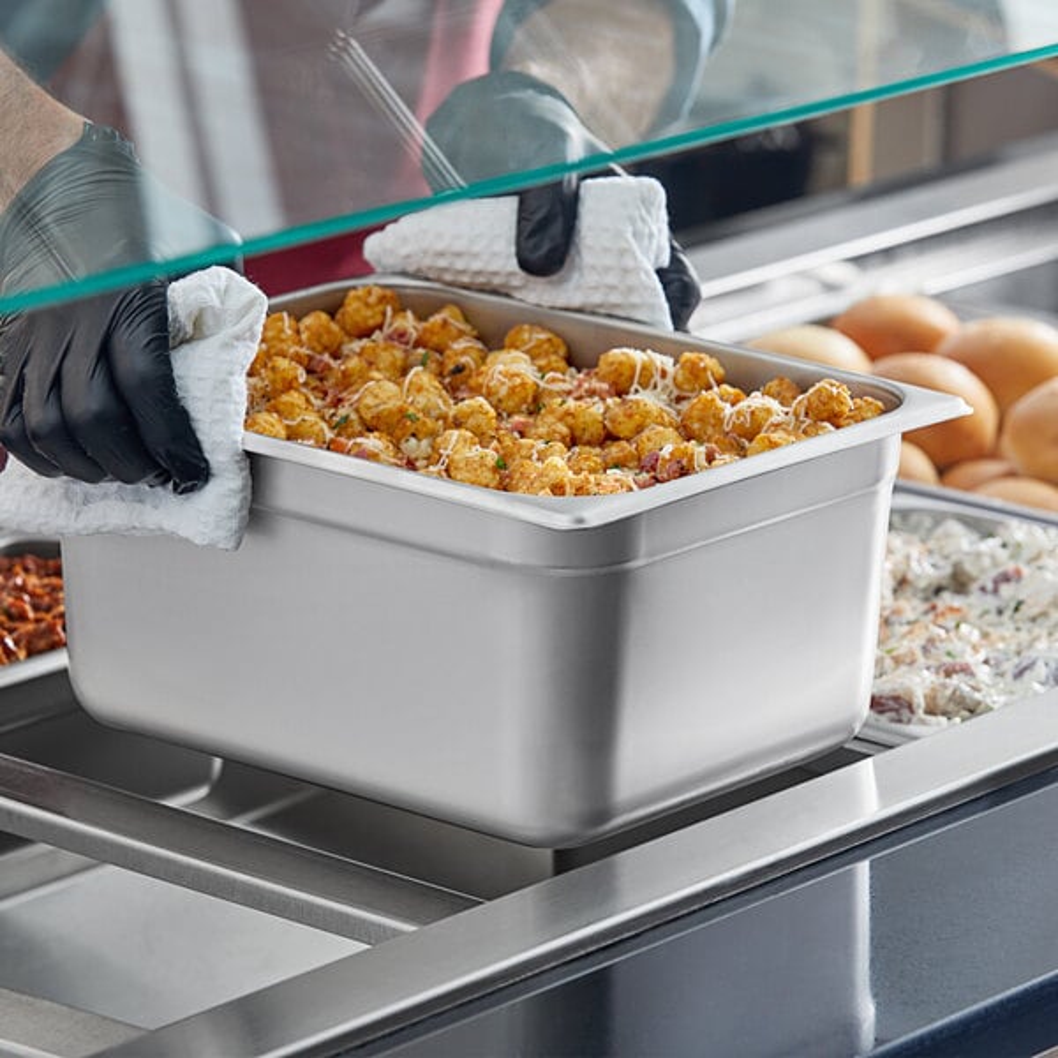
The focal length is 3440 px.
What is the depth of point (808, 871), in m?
1.566
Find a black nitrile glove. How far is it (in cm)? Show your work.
Location: (536, 141)
Edges: (459, 85), (685, 325)
Size in the image = √((685 − 459)² + (325 − 85)²) = 330 px
True size ≈ 13.7 cm
Depth = focal length × true size ÷ size in the image = 3440 × 13.7 ÷ 330 = 142.8 cm
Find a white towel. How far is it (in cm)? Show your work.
Location: (586, 272)
Edges: (364, 244), (667, 254)
Size in the image = √((667 − 364)² + (254 − 244)²) = 303 px
True size ≈ 15.5 cm
Depth = focal length × true size ÷ size in the image = 3440 × 15.5 ÷ 303 = 176.0 cm
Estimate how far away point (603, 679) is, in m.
1.506
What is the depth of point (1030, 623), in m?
1.908
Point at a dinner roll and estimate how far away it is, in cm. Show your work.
Location: (896, 323)
Edges: (833, 325), (958, 323)
Size in the image = √((958 − 833)² + (325 − 323)²) = 125 px
True size ≈ 8.6 cm
Depth = focal length × true size ÷ size in the image = 3440 × 8.6 ÷ 125 = 236.7 cm
